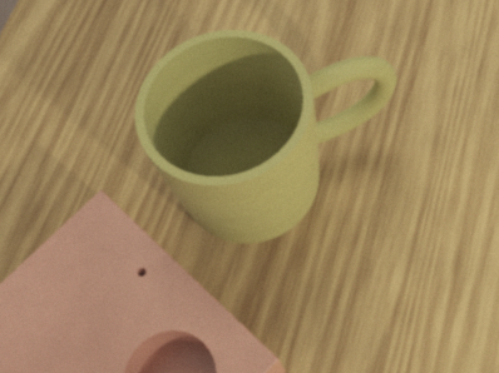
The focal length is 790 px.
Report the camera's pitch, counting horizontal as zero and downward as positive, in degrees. 64°.
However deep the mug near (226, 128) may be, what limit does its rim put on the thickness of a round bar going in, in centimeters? 6.7 cm.
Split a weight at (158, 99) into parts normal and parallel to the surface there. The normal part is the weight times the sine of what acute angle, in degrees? 1°.
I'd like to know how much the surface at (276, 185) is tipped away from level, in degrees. 88°.
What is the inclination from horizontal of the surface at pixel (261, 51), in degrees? 89°.
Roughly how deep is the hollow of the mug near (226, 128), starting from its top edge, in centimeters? 6.7 cm.
